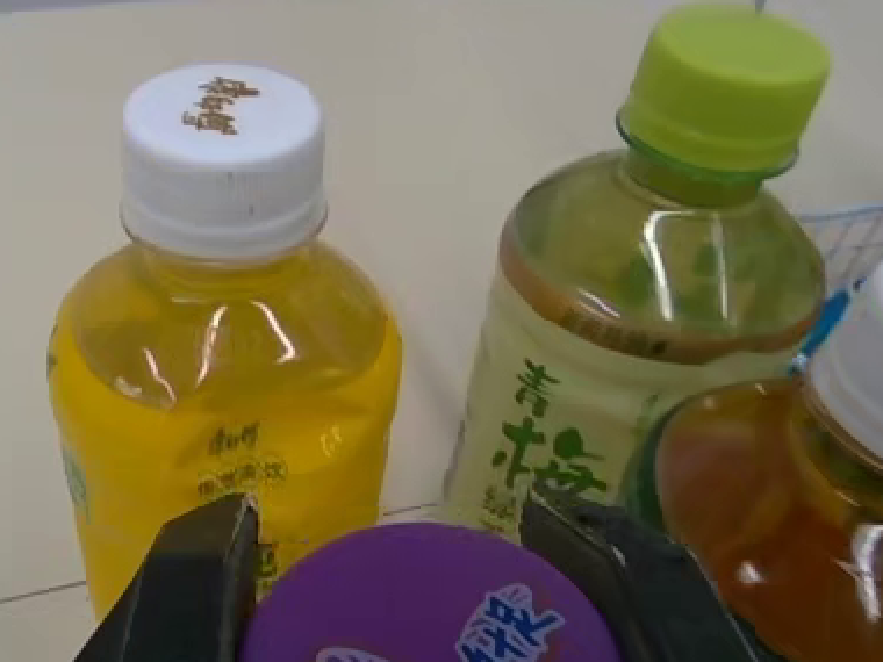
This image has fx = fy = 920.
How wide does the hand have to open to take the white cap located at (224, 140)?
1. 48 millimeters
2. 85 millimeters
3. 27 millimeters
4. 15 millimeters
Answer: 3.
